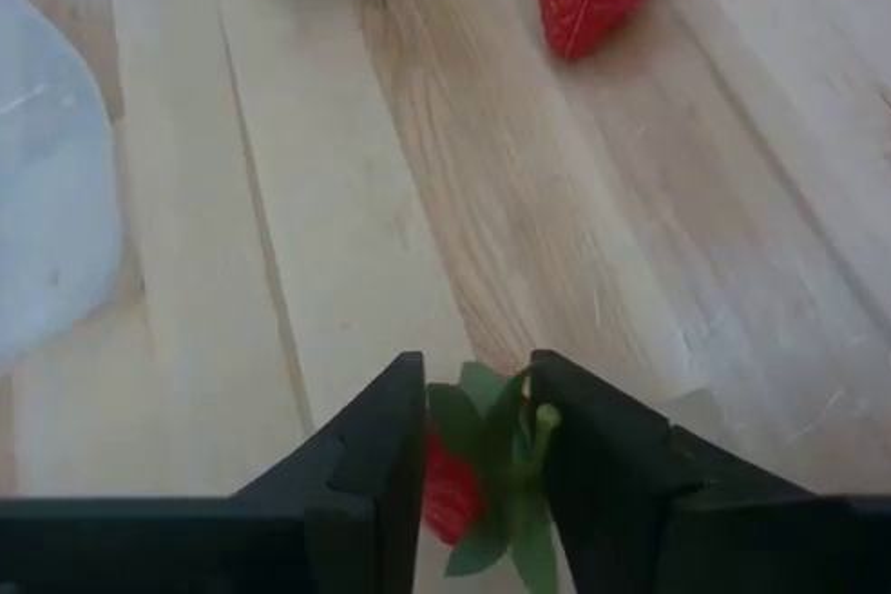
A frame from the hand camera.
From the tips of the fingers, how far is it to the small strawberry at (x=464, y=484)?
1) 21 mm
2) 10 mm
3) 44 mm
1) 21 mm
